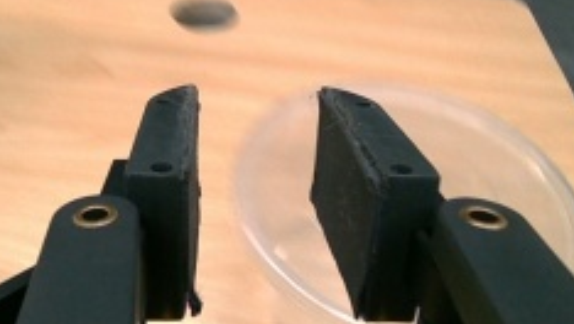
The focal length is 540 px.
1. How far does the camera sit from the bowl located at (508, 190)? Reply in plain English.
The distance from the camera to the bowl located at (508, 190) is 21.1 cm.
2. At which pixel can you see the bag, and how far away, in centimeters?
I can't see the bag here.
3. What's the range from the camera to the spot at pixel (305, 69)? Reply in plain English.
The distance between the lens and the spot at pixel (305, 69) is 35.5 cm.
4. Find which of the spot at pixel (275, 99) and the spot at pixel (506, 60) lies farther from the camera. Reply in plain English.
Seen from the camera, of the spot at pixel (275, 99) and the spot at pixel (506, 60) the further one is the spot at pixel (506, 60).
